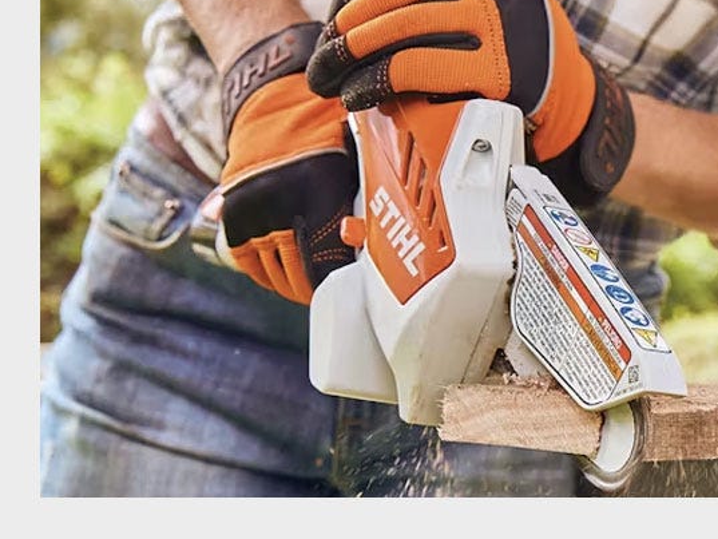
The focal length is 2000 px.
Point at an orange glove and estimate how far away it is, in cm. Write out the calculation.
Position in the image: (482, 66)
Endpoints: (334, 4), (634, 130)
Apparent span = sqrt((634 - 334)^2 + (130 - 4)^2) = 325 px
True span: about 17.5 cm
Distance = focal length * true span / apparent span = 2000 * 17.5 / 325 = 107.7 cm
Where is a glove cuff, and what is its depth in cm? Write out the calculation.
Position in the image: (596, 146)
Endpoints: (575, 206), (619, 84)
Apparent span = sqrt((619 - 575)^2 + (206 - 84)^2) = 130 px
True span: about 7.3 cm
Distance = focal length * true span / apparent span = 2000 * 7.3 / 130 = 112.3 cm
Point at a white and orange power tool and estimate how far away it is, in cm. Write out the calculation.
Position in the image: (476, 282)
Endpoints: (348, 118), (645, 423)
Apparent span = sqrt((645 - 348)^2 + (423 - 118)^2) = 426 px
True span: about 22.2 cm
Distance = focal length * true span / apparent span = 2000 * 22.2 / 426 = 104.2 cm
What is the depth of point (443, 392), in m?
1.065
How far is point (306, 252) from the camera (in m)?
1.119
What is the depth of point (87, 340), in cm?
138.6
